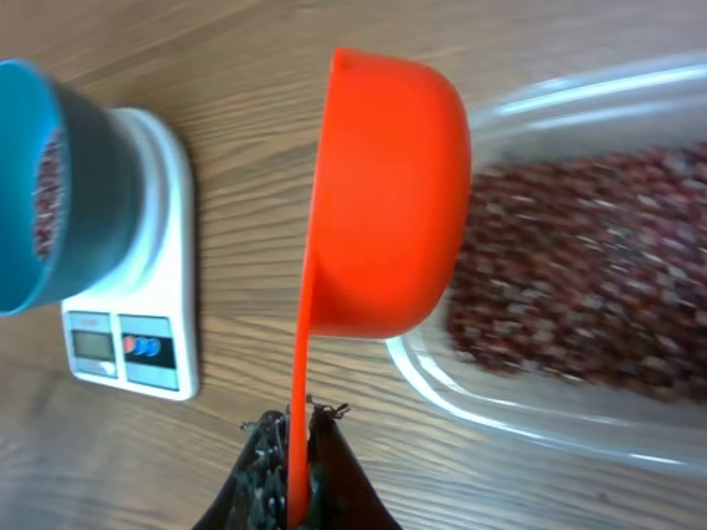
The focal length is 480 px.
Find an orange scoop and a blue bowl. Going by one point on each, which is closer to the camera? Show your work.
Orange scoop: at (392, 164), depth: about 9.7 cm
Blue bowl: at (22, 109), depth: about 35.4 cm
Comparison: 9.7 < 35.4
Closer to the camera: orange scoop
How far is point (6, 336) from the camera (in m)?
0.526
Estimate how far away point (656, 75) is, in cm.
19.9
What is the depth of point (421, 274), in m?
0.102
